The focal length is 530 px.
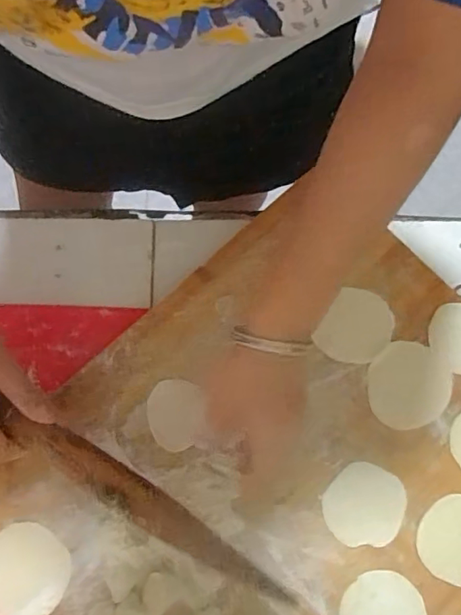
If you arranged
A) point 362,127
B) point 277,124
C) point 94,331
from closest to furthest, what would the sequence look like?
point 362,127 < point 94,331 < point 277,124

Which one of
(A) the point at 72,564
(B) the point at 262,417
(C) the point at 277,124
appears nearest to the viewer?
(B) the point at 262,417

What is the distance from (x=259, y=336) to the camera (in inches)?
14.86

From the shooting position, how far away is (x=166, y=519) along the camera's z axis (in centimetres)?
37.8

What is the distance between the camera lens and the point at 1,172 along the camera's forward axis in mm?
1431

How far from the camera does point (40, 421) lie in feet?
1.29

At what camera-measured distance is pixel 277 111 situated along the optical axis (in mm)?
620

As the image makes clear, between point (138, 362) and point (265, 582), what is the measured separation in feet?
0.68

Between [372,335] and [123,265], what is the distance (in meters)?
0.26

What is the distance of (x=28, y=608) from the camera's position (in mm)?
420

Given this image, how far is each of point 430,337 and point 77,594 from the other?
1.223ft

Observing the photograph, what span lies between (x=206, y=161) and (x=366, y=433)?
1.229 ft

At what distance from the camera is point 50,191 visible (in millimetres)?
731

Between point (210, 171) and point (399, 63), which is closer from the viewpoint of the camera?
point (399, 63)

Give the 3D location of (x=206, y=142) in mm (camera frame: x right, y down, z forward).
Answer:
(-28, -199, 640)

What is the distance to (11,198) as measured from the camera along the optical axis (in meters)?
1.43

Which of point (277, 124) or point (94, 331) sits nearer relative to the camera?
point (94, 331)

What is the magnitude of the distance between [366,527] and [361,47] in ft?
1.56

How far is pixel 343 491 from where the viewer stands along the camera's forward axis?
0.45 metres

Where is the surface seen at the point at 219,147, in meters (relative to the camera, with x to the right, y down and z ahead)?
(-0.014, -0.193, 0.642)

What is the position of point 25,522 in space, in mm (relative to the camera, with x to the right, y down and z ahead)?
(-172, 180, 441)

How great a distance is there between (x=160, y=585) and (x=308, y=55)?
54.7cm

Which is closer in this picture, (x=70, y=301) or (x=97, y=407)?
(x=97, y=407)
